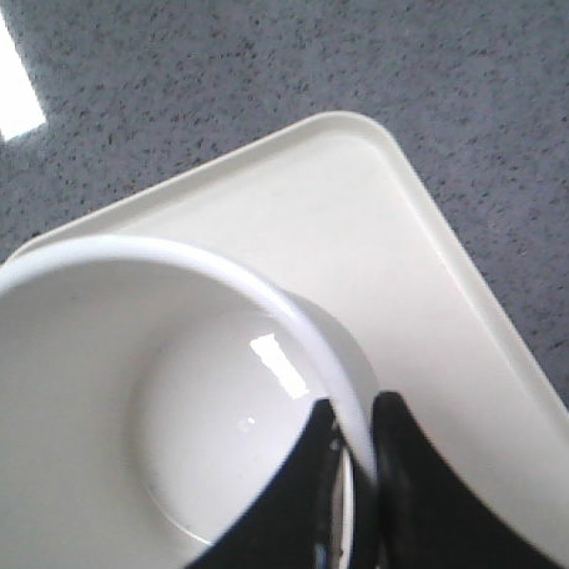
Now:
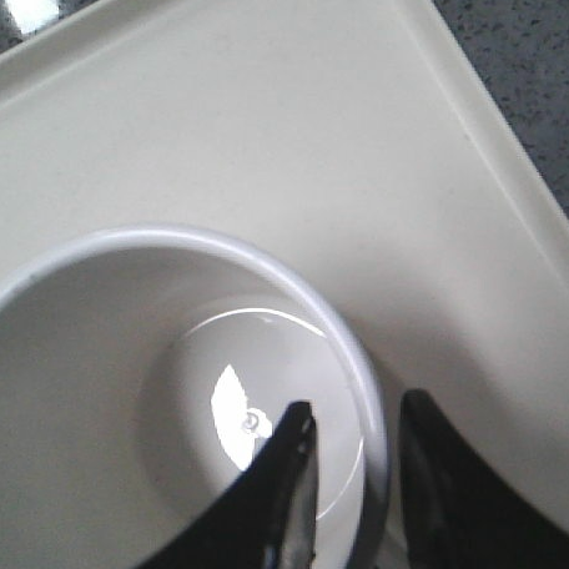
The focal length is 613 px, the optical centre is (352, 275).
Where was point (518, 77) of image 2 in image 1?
[476, 229]
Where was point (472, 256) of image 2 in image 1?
[448, 346]
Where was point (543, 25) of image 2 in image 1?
[491, 197]
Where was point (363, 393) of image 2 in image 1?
moved
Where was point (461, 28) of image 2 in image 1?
[438, 195]
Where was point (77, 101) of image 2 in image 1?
[175, 233]
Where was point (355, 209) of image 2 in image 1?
[368, 312]
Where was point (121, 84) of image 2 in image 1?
[207, 223]
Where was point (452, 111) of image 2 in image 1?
[433, 249]
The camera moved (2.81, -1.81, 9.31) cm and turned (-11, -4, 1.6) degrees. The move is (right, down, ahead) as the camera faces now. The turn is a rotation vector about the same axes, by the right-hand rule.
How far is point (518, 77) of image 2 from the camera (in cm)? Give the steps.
Match in image 1: (476, 229)
Lens distortion: small
Corrected for the turn = (476, 229) rotated by (11, 4, -1.6) degrees = (523, 101)
Shift in y = 101 − 77 = 24 px
Pixels from centre = 101 − 275 = -174 px
Depth = (focal length × move down − pixels from centre × move ahead) / shift = (613 × (-1.81) − (-174) × 9.31) / 24 = (-1109.53 − (-1619.94)) / 24 = 510.41 / 24 = 21.3 cm
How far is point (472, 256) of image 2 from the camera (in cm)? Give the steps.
Match in image 1: (448, 346)
Lens distortion: small
Corrected for the turn = (448, 346) rotated by (11, 4, -1.6) degrees = (492, 225)
Shift in y = 225 − 256 = -31 px
Pixels from centre = 225 − 275 = -50 px
Depth = (focal length × move down − pixels from centre × move ahead) / shift = (613 × (-1.81) − (-50) × 9.31) / (-31) = (-1109.53 − (-465.5)) / (-31) = -644.03 / (-31) = 20.8 cm
